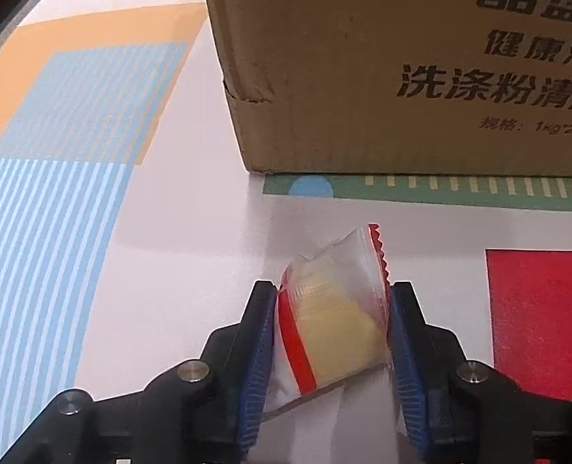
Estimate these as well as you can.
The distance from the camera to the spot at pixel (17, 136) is 19.4 centimeters.
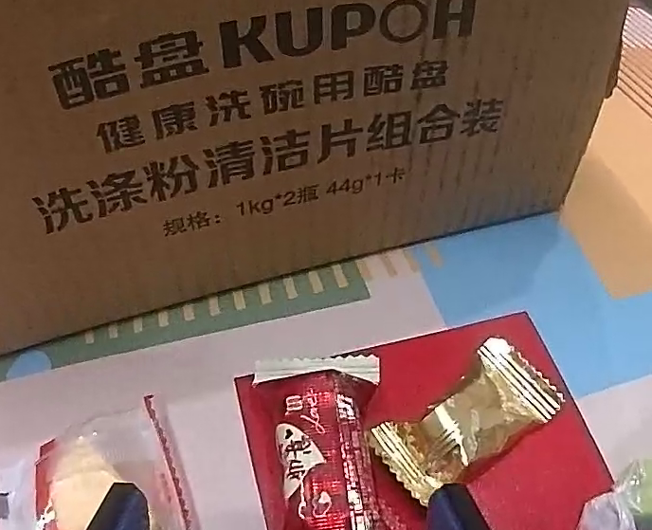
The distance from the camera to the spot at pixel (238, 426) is 15.9 centimeters.
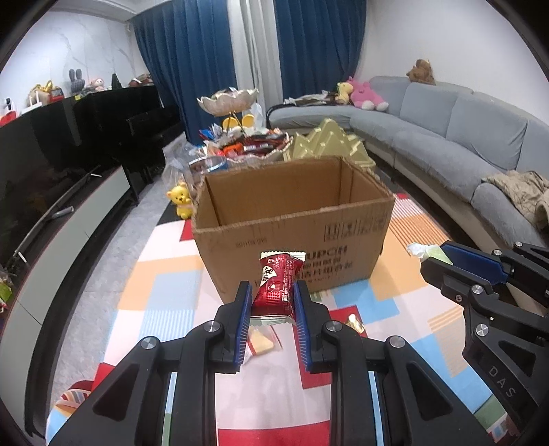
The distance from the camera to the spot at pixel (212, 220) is 31.7 centimeters.
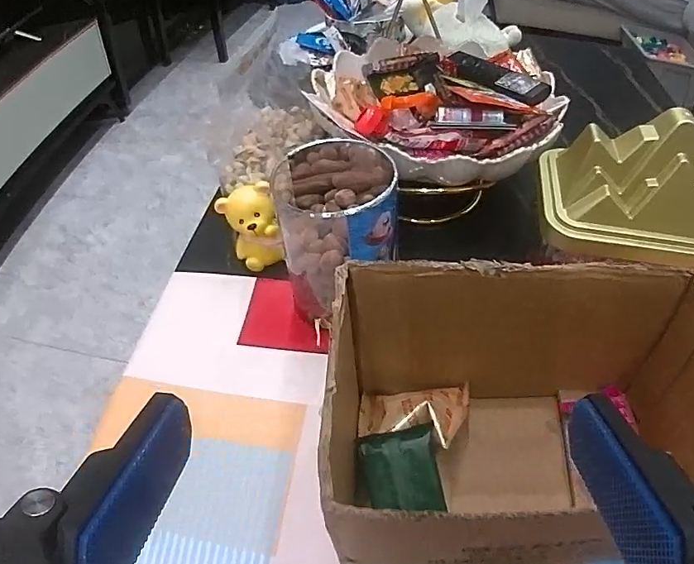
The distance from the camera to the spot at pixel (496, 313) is 30.7 centimeters.
